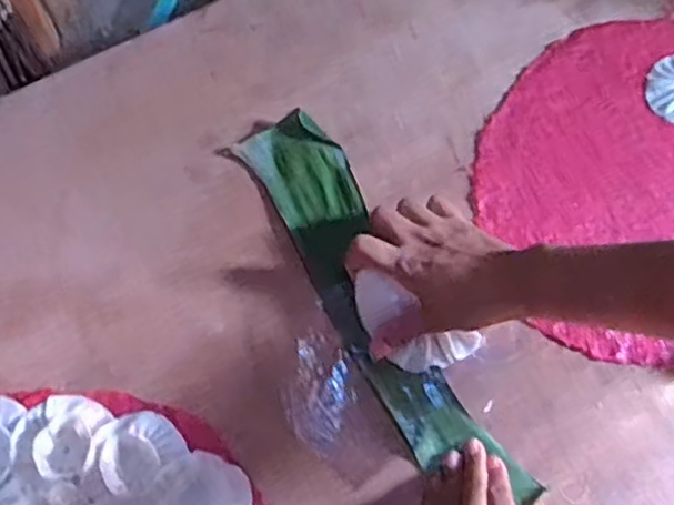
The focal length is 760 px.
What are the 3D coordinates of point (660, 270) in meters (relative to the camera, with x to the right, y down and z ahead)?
(0.201, 0.011, 0.460)

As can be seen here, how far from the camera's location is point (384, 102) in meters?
0.671

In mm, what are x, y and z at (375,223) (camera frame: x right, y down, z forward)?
(30, -21, 581)

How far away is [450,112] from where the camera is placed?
66.6 centimetres

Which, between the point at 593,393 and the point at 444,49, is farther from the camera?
the point at 444,49

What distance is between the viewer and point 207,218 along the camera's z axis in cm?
62.5

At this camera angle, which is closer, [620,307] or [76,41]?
[620,307]

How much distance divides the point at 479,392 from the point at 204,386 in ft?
0.678

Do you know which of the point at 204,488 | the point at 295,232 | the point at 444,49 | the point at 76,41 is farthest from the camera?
the point at 76,41

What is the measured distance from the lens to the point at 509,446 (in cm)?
54.5

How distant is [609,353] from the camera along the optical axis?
571mm

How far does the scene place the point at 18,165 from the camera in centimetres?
65.3

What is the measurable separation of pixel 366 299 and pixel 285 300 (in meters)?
0.066

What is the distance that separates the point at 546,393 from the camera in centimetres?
55.8

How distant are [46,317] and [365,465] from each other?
0.273 m

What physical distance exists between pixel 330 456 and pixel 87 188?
29.9 cm

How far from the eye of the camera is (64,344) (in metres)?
0.588

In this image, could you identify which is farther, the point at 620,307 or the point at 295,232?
the point at 295,232

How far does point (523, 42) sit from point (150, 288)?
39.5cm

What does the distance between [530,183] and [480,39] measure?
0.499 ft

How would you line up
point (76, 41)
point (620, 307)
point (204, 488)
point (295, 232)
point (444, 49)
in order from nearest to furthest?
point (620, 307)
point (204, 488)
point (295, 232)
point (444, 49)
point (76, 41)

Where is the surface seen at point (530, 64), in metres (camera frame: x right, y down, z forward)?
(0.174, -0.167, 0.684)

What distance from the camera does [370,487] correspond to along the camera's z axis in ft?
1.767
